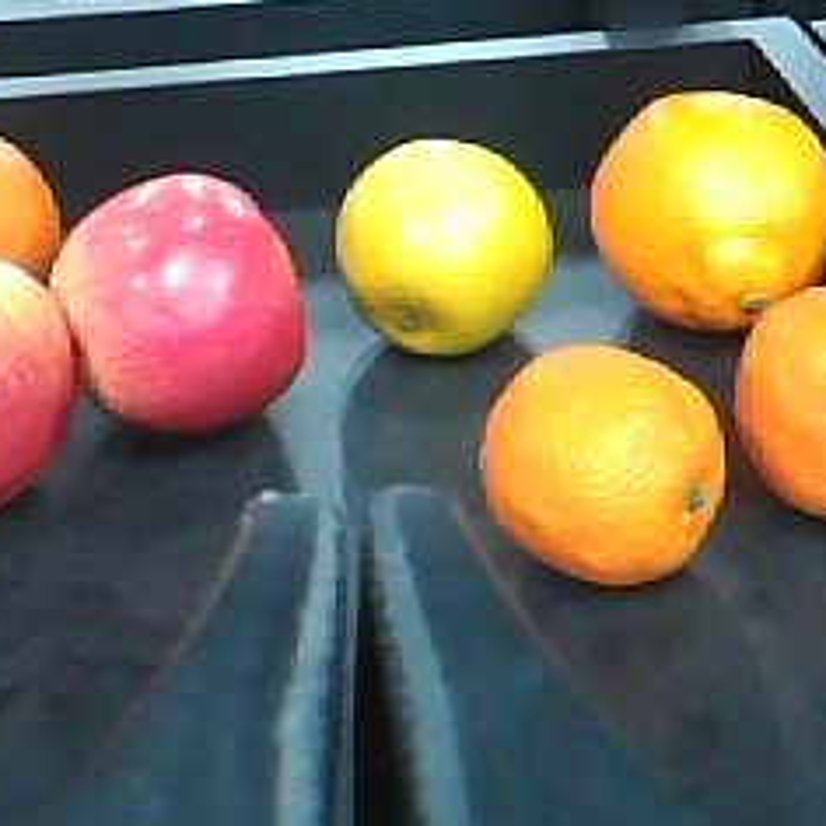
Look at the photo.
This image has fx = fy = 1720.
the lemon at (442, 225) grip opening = 3.3 in.
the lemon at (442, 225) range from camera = 25.9 in.
